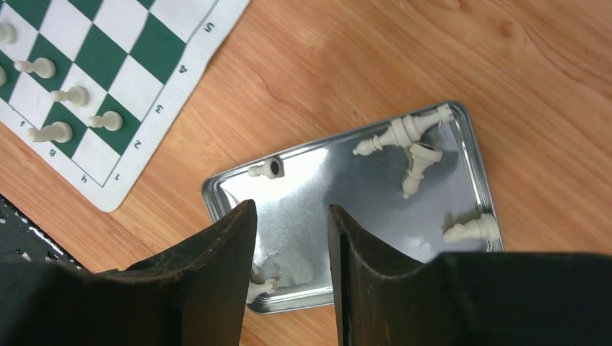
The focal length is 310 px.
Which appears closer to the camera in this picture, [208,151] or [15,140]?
[208,151]

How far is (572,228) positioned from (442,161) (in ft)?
0.306

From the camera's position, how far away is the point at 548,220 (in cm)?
20.0

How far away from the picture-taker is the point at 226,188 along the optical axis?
240 millimetres

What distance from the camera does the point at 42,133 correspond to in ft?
0.822

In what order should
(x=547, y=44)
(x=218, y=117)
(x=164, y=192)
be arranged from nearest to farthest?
(x=547, y=44), (x=218, y=117), (x=164, y=192)

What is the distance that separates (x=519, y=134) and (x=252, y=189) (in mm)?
183

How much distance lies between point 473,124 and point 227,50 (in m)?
0.173

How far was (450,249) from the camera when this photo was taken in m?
0.216

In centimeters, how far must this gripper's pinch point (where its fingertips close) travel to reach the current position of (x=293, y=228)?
9.0

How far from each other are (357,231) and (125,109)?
226mm

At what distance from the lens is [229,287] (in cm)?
9.5

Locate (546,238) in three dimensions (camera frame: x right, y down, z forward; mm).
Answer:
(161, 45, 203)

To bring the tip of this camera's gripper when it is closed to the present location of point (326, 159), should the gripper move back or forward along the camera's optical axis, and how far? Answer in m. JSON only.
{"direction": "forward", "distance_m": 0.069}

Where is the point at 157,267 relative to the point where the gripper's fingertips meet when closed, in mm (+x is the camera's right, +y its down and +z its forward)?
(-29, 5, -74)

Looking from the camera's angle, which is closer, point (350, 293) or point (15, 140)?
point (350, 293)

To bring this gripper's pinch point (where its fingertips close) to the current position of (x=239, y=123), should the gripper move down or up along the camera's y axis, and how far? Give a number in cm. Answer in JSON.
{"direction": "up", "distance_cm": 5.3}

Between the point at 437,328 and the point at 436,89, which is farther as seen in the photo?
the point at 436,89

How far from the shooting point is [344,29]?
200 mm

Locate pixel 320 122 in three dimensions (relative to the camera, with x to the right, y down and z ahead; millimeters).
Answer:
(12, -34, 217)

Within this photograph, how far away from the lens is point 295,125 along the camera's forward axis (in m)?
0.221

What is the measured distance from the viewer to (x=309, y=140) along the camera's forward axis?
8.73 inches

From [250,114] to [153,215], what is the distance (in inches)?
4.97

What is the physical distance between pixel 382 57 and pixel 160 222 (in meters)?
0.220

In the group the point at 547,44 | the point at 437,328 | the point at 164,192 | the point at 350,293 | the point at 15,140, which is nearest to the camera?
the point at 437,328

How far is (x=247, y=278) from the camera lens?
0.402 feet

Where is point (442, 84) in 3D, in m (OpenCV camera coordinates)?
(0.088, -0.055, 0.195)
